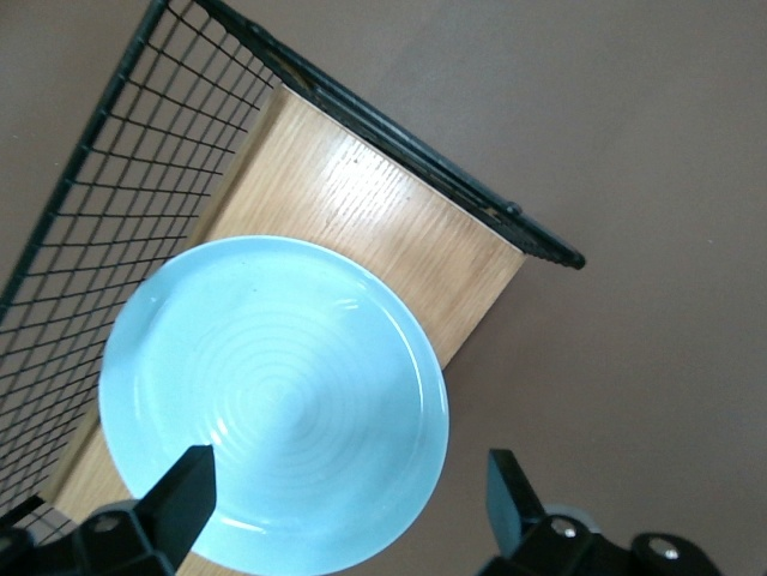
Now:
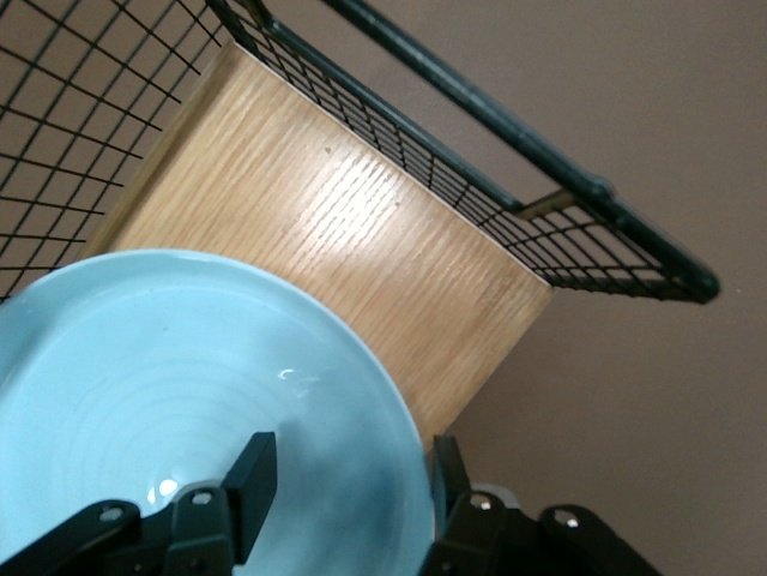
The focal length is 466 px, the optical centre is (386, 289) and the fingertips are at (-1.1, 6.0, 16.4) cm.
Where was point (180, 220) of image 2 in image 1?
[253, 216]
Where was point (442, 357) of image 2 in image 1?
[446, 307]
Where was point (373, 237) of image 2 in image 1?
[392, 222]
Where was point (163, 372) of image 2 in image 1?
[252, 324]
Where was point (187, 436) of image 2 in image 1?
[274, 365]
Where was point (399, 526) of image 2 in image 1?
[421, 423]
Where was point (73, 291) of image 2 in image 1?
[187, 272]
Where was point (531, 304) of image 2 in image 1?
[509, 266]
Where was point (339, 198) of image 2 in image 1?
[366, 196]
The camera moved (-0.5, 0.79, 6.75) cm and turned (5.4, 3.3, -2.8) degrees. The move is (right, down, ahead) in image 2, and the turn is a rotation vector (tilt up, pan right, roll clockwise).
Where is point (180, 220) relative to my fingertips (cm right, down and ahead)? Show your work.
In image 1: (253, 216)
Lens distortion: small
Corrected for the turn = (253, 216) rotated by (-5.4, -3.3, 2.8) degrees = (228, 252)
Parallax in x = 228 - 180 = 48 px
Pixels from centre = 228 - 386 = -158 px
Depth = (focal length * move right - pixels from centre * move ahead) / parallax = (466 * (-0.5) - (-158) * 6.75) / 48 = (-233 - (-1066.5)) / 48 = 833.5 / 48 = 17.4 cm
Right of the camera = (x - centre x) * depth / focal length = (180 - 386) * 17.4 / 466 = -7.7 cm
Down from the camera = (y - centre y) * depth / focal length = (220 - 289) * 17.4 / 466 = -2.6 cm
From the fingertips = (right, down, depth) - fingertips = (-7.7, -2.6, 17.4) - (-1.1, 6.0, 16.4) = (-6.6, -8.6, 1.0) cm
Between the fingers? no
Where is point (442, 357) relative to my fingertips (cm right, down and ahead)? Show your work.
In image 1: (446, 307)
Lens distortion: small
Corrected for the turn = (446, 307) rotated by (-5.4, -3.3, 2.8) degrees = (417, 353)
Parallax in x = 417 - 442 = -25 px
Pixels from centre = 417 - 386 = 31 px
Depth = (focal length * move right - pixels from centre * move ahead) / parallax = (466 * (-0.5) - 31 * 6.75) / (-25) = (-233 - 209.25) / (-25) = -442.25 / (-25) = 17.7 cm
Right of the camera = (x - centre x) * depth / focal length = (442 - 386) * 17.7 / 466 = 2.1 cm
Down from the camera = (y - centre y) * depth / focal length = (357 - 289) * 17.7 / 466 = 2.6 cm
From the fingertips = (right, down, depth) - fingertips = (2.1, 2.6, 17.7) - (-1.1, 6.0, 16.4) = (3.2, -3.4, 1.3) cm
Between the fingers? no
